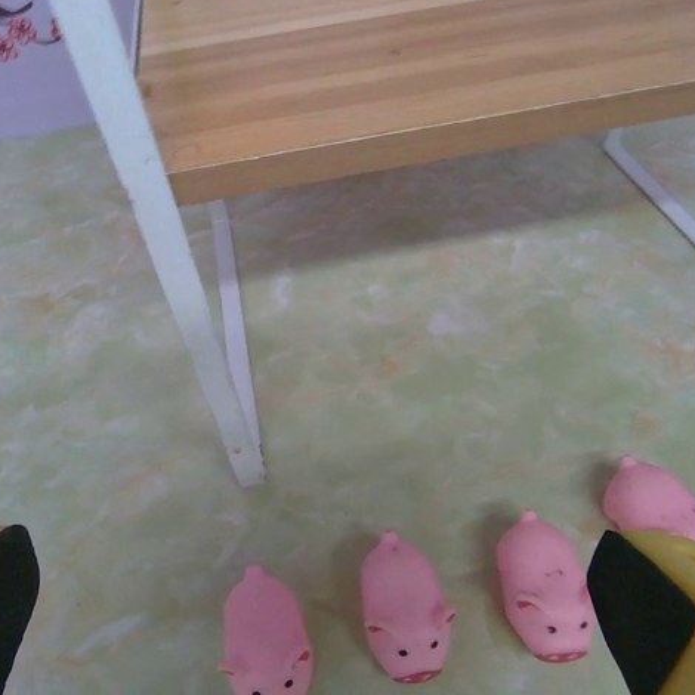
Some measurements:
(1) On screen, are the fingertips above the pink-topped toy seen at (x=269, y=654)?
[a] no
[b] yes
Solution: b
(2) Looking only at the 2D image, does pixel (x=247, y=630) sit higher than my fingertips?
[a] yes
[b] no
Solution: b
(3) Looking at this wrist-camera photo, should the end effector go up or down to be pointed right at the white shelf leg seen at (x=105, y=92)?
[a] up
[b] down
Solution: a
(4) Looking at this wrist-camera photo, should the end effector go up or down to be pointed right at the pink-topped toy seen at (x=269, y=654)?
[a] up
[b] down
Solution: b
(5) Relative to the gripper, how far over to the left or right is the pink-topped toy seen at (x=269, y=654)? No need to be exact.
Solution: Left: 15 mm.
